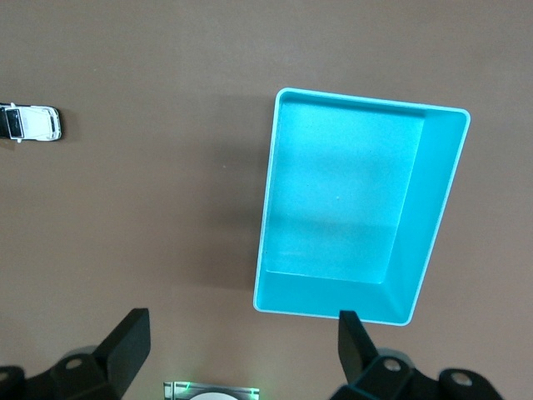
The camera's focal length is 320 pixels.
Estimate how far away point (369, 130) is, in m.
0.496
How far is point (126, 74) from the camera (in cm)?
47.8
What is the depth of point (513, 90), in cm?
47.5
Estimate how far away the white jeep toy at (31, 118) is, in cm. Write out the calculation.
True span ≈ 5.1 cm
Opposite edges: (31, 105), (31, 140)
Span in the image = 140 − 105 = 35 px
Distance = focal length × true span ÷ span in the image = 320 × 5.1 ÷ 35 = 46.6 cm
